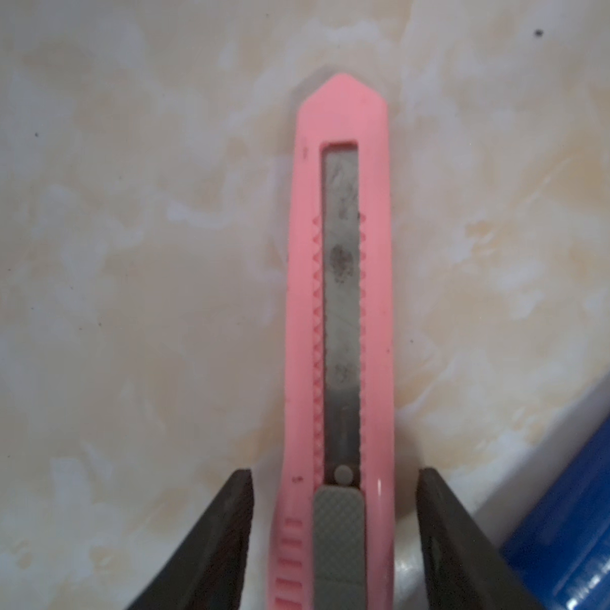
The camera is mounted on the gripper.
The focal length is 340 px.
- For the fingers to point straight at the slim pink cutter, how much horizontal and vertical travel is needed?
Options: right 0.2 cm, down 8.7 cm | right 0.2 cm, up 8.7 cm
- right 0.2 cm, up 8.7 cm
- how far is the slim pink cutter in front of gripper along the direction its pointing
Options: 26.0 cm | 13.8 cm | 7.4 cm | 3.9 cm
- 3.9 cm
